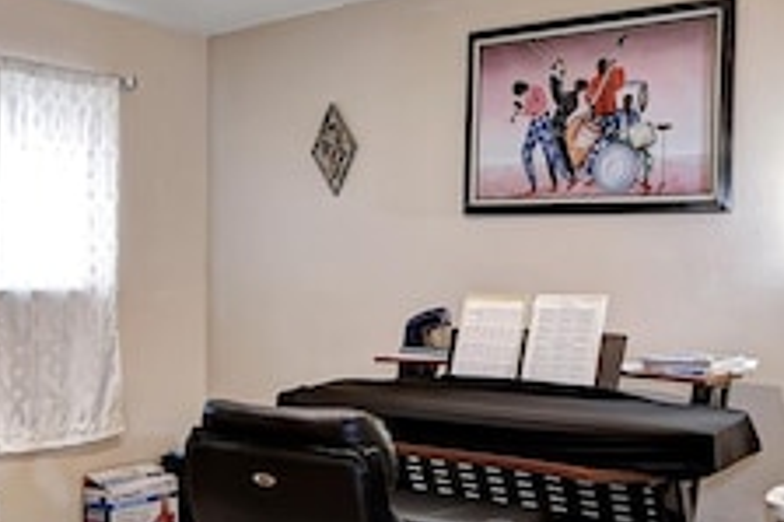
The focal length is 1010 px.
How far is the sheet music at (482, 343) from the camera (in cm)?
382.2
